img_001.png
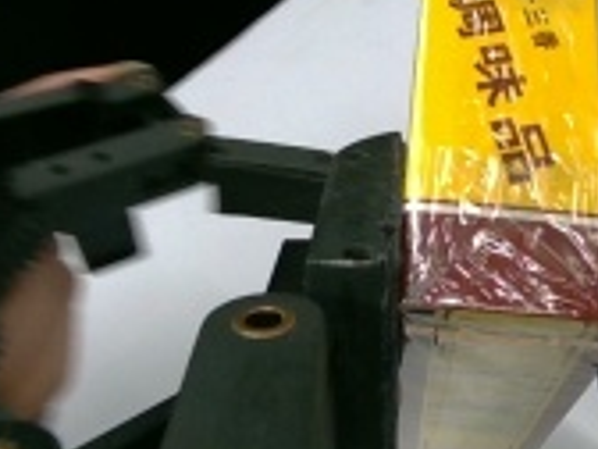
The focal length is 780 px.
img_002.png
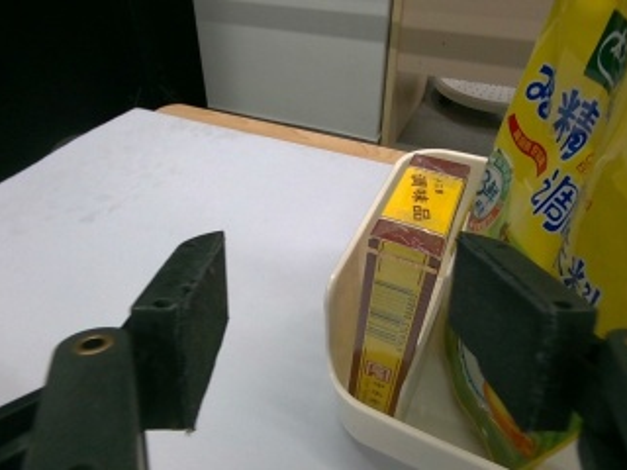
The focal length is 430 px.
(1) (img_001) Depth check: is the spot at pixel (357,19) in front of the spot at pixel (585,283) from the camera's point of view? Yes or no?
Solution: no
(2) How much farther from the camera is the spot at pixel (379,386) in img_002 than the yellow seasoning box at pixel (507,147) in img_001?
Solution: 100 mm
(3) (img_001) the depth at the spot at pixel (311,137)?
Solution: 387 mm
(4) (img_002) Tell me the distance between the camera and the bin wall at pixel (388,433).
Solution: 176 mm
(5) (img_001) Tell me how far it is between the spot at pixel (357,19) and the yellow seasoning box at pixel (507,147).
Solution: 377 mm
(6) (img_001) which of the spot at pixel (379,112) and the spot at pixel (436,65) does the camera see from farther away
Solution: the spot at pixel (379,112)
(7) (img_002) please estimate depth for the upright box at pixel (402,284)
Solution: 146 mm
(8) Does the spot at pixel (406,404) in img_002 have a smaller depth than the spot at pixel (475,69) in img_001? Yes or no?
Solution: no
